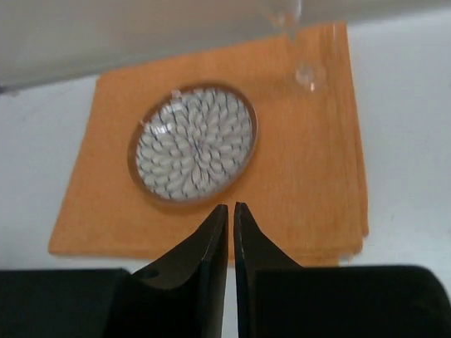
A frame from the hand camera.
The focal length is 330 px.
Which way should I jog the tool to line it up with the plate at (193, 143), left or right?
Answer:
Left.
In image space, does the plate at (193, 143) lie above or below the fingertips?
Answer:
Above.
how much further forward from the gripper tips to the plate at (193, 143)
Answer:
Around 10.0 in.
